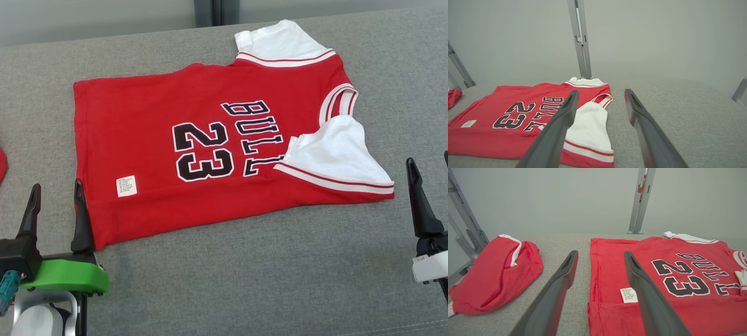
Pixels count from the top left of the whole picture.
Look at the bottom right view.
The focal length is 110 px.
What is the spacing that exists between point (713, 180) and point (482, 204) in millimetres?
1270

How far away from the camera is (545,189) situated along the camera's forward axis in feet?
1.956

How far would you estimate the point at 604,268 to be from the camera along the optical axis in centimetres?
24.8

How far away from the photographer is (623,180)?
1.859ft

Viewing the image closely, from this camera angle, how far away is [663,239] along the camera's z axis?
13.47 inches

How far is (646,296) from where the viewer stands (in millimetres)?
67

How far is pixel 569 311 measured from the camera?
178 millimetres

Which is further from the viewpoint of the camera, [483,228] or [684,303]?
[483,228]

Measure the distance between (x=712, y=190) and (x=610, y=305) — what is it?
31.90 inches

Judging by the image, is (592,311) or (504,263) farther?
(504,263)

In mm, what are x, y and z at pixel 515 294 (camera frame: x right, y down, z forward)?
(-139, 79, 191)

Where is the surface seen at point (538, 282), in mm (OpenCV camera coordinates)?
(-116, 67, 223)

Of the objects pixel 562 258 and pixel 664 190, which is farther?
pixel 664 190

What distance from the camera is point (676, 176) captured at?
548 millimetres

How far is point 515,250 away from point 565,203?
1.526 ft

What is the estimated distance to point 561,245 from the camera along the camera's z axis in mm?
332
